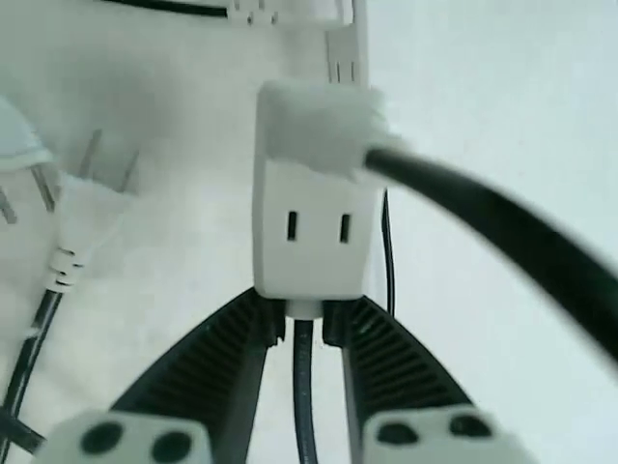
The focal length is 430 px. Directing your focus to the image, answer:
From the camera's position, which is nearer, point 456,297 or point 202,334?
point 202,334

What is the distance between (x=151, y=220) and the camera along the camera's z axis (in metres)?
0.16

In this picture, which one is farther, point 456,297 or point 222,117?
point 456,297

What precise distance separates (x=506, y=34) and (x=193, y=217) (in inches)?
6.56

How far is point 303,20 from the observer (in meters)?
0.15

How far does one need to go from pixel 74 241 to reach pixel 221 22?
0.09 meters

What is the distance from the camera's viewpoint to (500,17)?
20.3 cm

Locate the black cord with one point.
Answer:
(304,407)

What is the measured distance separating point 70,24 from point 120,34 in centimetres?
1.5

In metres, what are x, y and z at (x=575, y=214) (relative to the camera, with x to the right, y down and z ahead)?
(0.145, -0.010, 0.248)

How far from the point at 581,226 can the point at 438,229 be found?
4.02 inches

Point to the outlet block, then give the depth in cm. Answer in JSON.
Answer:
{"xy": [315, 241], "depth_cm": 10.7}

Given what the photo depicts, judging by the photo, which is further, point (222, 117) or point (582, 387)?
point (582, 387)

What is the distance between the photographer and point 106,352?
0.523 feet

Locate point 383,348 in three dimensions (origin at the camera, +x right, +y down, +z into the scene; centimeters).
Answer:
(1.4, 2.6, 9.7)

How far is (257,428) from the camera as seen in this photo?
0.19m

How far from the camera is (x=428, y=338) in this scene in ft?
0.73

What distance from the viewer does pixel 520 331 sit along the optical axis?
0.816ft

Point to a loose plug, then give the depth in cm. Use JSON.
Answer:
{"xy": [92, 189], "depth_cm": 14.5}

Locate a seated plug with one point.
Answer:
(319, 125)

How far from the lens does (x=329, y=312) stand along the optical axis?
4.52 inches
